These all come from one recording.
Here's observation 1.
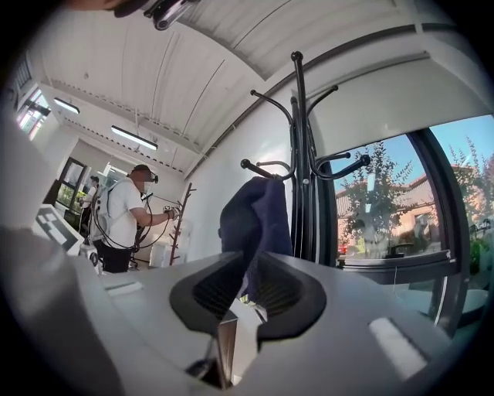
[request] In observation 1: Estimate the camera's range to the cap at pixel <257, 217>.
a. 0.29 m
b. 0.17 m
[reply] b
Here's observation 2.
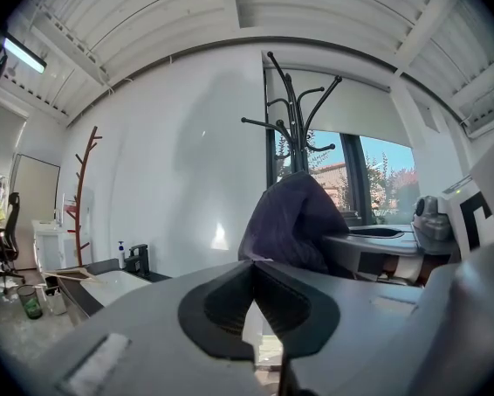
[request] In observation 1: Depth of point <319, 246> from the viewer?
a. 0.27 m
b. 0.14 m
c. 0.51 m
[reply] c
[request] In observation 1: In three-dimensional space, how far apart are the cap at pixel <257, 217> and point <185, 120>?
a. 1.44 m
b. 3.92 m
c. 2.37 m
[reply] c
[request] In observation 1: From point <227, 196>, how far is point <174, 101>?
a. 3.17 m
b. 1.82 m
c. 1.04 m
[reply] b
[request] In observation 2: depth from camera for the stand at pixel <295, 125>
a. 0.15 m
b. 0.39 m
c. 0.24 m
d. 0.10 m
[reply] b
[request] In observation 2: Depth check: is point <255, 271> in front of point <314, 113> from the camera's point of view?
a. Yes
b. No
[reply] a
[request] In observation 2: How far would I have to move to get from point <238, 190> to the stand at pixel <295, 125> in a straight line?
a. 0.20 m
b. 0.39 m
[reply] b
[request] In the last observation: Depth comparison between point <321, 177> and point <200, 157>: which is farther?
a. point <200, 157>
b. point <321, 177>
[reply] b
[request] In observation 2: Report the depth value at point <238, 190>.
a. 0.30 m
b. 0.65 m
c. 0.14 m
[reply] b
